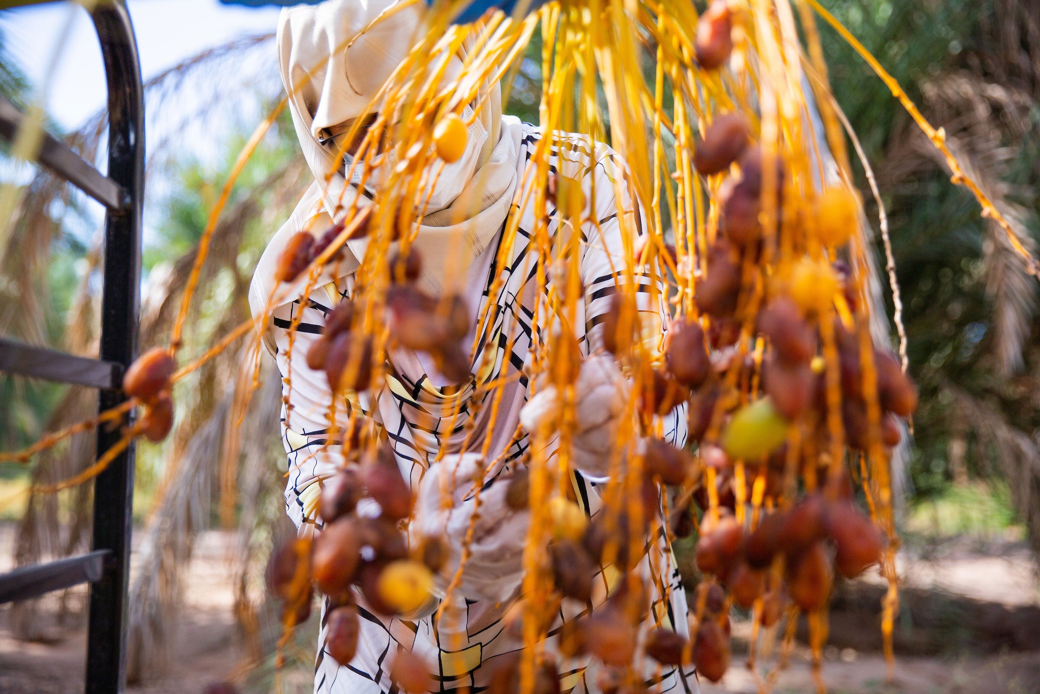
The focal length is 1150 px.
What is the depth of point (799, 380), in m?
0.535
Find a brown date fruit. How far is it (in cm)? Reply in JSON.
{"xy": [336, 556], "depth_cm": 56.7}
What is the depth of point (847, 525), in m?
0.536
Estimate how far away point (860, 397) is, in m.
0.564
